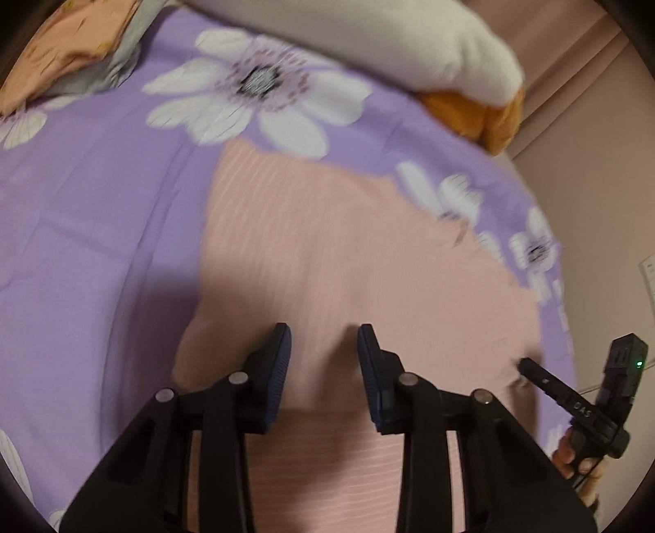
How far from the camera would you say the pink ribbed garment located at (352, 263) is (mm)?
166 mm
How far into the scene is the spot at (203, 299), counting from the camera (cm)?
11.2 cm
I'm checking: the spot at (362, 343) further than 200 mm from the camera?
No
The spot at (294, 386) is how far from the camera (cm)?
11.2 cm
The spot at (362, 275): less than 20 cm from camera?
Yes
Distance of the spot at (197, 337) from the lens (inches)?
4.1 in
